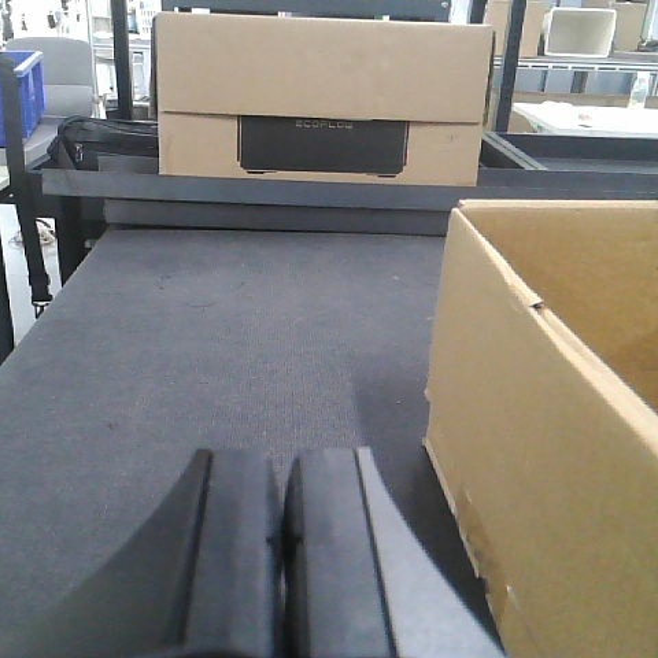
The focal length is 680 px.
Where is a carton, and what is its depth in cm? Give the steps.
Pixel: (267, 96)
Endpoints: (157, 93), (485, 105)
Apparent size = √((485 - 157)² + (105 - 93)²) = 328 px
True size ≈ 45.2 cm
Depth = focal length × true size / apparent size = 680 × 45.2 / 328 = 93.7 cm
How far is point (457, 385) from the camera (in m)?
0.444
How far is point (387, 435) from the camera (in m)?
0.552
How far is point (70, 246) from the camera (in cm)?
108.5
